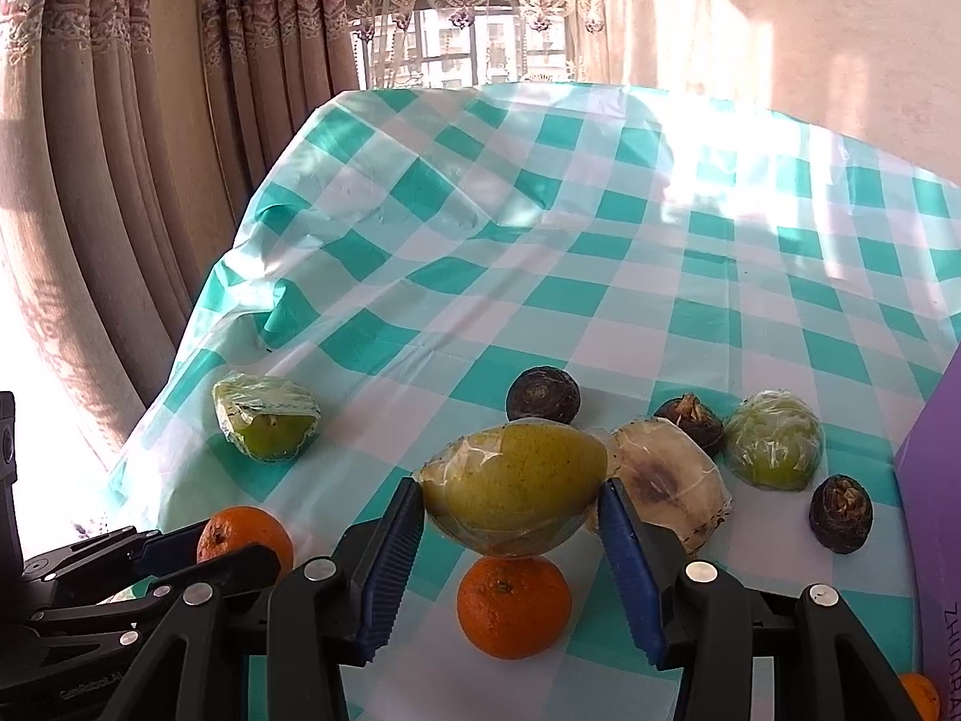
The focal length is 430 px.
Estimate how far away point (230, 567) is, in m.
0.117
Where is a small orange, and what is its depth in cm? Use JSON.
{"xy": [514, 603], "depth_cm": 12.7}
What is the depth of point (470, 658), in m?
0.138
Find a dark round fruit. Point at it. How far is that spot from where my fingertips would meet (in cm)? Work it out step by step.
Where the fingertips would meet: pixel (514, 501), depth ~ 12.9 cm
Dark round fruit: pixel (548, 394), depth ~ 21.3 cm
Forward = object depth - fingertip depth = 21.3 - 12.9 = 8.4 cm
Right of the fingertips ~ 1.8 cm
Down from the fingertips ~ -3.1 cm
Total distance = sqrt(forward**2 + right**2 + down**2) = sqrt(8.4**2 + 1.8**2 + (-3.1)**2) = 9.1 cm
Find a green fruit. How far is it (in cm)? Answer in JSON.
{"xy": [772, 437], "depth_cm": 17.4}
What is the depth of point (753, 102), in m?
0.802
